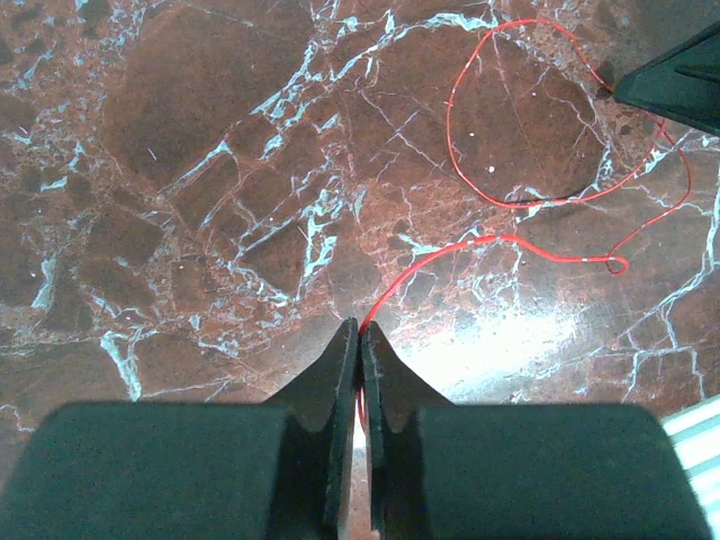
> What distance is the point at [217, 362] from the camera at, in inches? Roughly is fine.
10 inches
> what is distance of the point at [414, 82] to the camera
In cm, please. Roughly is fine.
26 centimeters
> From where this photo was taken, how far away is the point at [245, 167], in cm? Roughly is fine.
25 centimeters
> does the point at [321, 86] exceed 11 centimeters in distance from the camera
Yes
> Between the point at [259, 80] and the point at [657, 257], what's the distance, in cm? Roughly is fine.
28 centimeters
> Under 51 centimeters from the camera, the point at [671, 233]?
Yes
